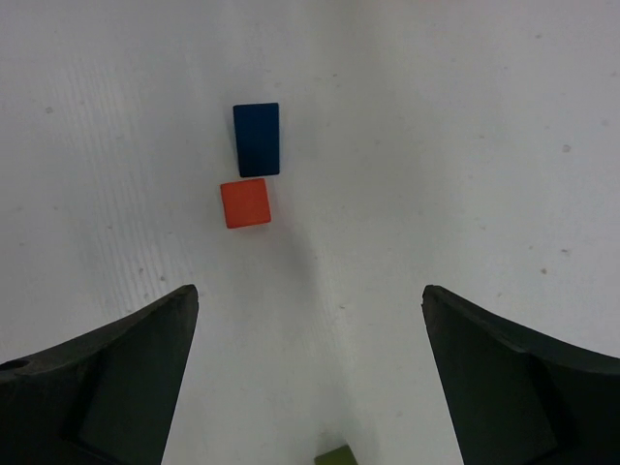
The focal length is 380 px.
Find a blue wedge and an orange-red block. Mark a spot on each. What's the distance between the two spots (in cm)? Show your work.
Blue wedge: pixel (256, 139), depth ~ 25.6 cm
Orange-red block: pixel (243, 202), depth ~ 24.0 cm
Difference across the image ~ 4.5 cm
Depth difference = 25.6 - 24.0 = 1.6 cm
Straight-line distance = sqrt(difference across the image**2 + depth difference**2) = sqrt(4.5**2 + 1.6**2) = 4.8 cm
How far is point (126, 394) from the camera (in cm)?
9.0
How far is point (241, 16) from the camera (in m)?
0.257
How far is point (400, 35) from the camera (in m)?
0.276
